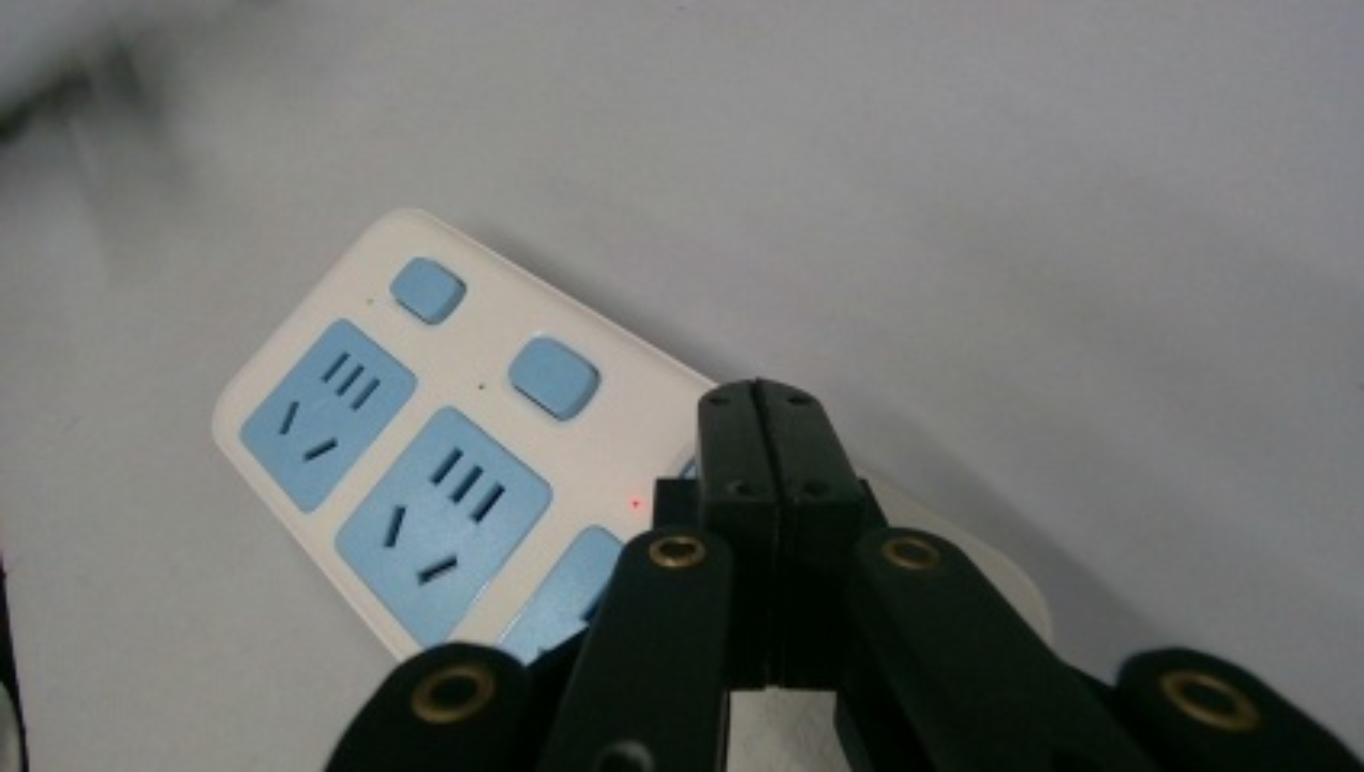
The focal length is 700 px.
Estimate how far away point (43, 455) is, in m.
0.218
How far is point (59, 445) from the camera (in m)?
0.218
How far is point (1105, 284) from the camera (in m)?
0.134
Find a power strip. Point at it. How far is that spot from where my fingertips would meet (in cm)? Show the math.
Where the fingertips would meet: pixel (735, 439), depth ≈ 11.2 cm
Power strip: pixel (458, 426), depth ≈ 13.2 cm
Forward = object depth − fingertip depth = 13.2 − 11.2 = 2.0 cm
Right of the fingertips ≈ -5.1 cm
Down from the fingertips ≈ -0.1 cm
Total distance = √(forward² + right² + down²) = √(2.0² + (-5.1)² + (-0.1)²) = 5.5 cm
